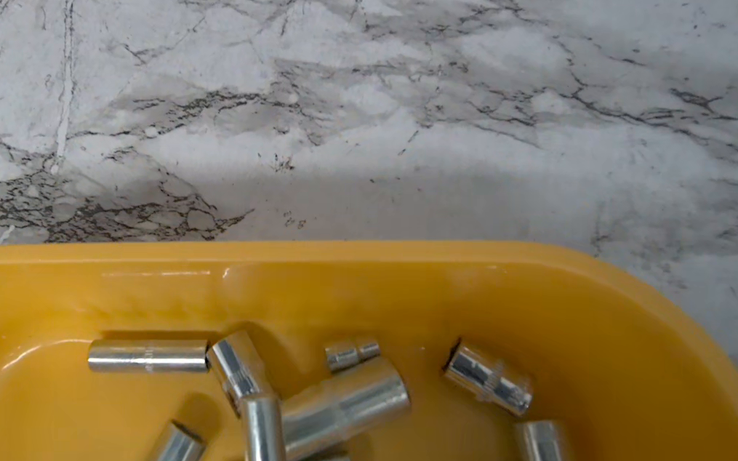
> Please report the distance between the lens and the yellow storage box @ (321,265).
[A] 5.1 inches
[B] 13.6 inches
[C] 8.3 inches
[A] 5.1 inches
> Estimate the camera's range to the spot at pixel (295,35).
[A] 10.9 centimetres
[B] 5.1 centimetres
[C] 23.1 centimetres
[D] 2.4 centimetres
[C] 23.1 centimetres
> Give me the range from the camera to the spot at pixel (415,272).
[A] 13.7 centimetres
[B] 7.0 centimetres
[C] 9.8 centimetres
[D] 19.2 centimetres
[A] 13.7 centimetres
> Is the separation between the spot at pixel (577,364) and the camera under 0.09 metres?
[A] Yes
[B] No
[B] No
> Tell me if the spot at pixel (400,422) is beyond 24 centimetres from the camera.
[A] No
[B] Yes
[A] No
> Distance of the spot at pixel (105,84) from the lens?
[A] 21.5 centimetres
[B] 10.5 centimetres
[A] 21.5 centimetres
